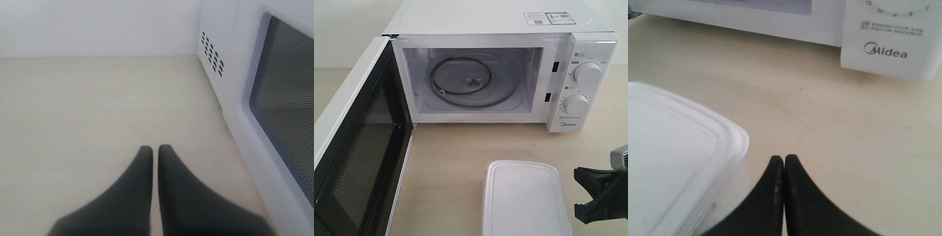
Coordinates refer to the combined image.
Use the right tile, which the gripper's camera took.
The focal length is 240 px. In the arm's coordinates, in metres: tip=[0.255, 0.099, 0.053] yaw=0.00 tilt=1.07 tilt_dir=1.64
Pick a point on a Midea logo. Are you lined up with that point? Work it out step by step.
Midea logo: pixel (885, 50)
Where the gripper would land if lowered vertically: (792, 216)
Error right in the image ≈ 0.085 m
Error up in the image ≈ 0.120 m
Image right, in the arm's axes = (cos(yaw), sin(yaw)) = (cos(0.00), sin(0.00)) = (1.000, 0.000)
Image up, in the arm's axes = (-sin(yaw), cos(yaw)) = (0.000, 1.000)
Move = error right · image right + error up · image up = 0.085 · (1.000, 0.000) + 0.120 · (0.000, 1.000) = (0.085, 0.120) m
Target = tip + move = (0.255, 0.099) + (0.085, 0.120) = (0.340, 0.219) m
Distance to move = √(0.085² + 0.120²) = 0.147 m
Lined up (within 0.02 m)? 0.147 ≥ 0.02, so no
